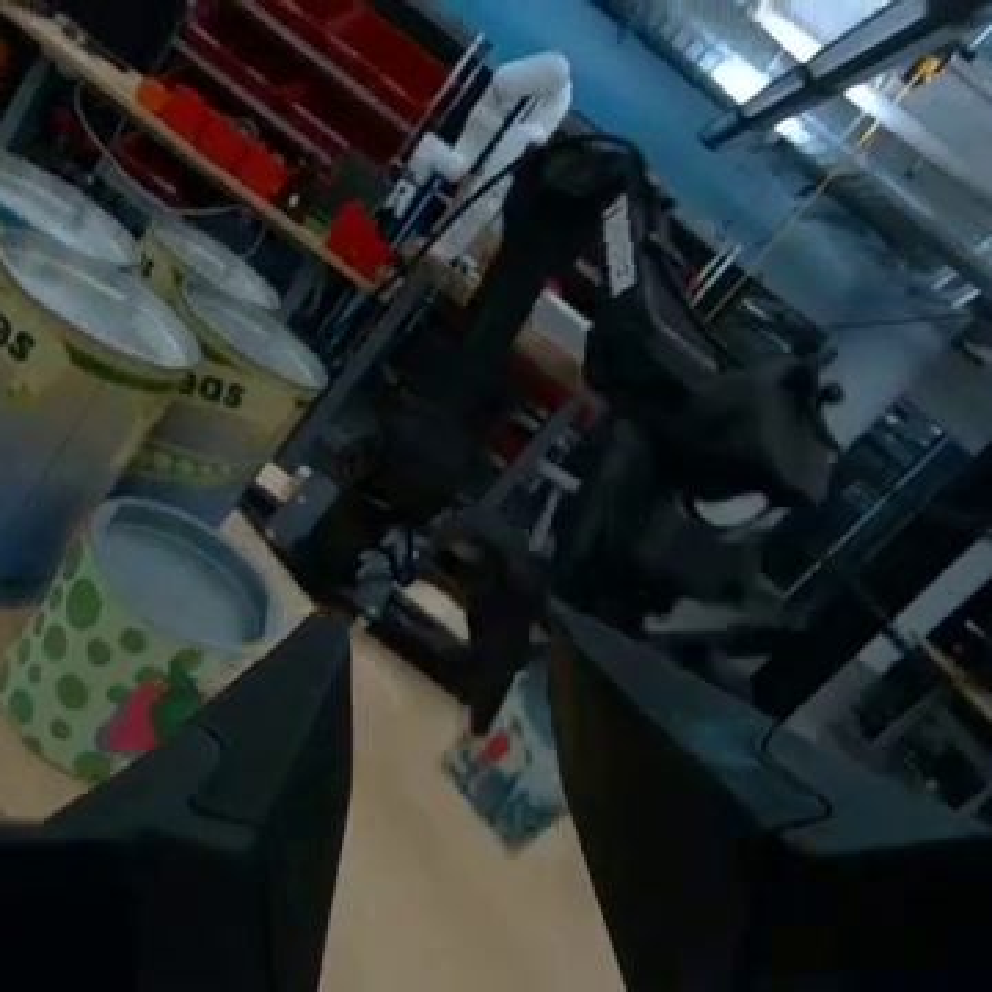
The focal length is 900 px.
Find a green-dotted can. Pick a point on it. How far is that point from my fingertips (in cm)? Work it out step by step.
Where the fingertips would meet: pixel (463, 660), depth ≈ 11.0 cm
Green-dotted can: pixel (158, 615), depth ≈ 23.8 cm
Ahead = object depth − fingertip depth = 23.8 − 11.0 = 12.8 cm
Right of the fingertips ≈ -6.9 cm
Down from the fingertips ≈ 1.0 cm
Total distance = √(ahead² + right² + down²) = √(12.8² + (-6.9)² + 1.0²) = 14.6 cm
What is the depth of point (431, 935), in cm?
29.0
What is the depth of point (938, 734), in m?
4.684
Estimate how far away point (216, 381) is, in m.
0.323
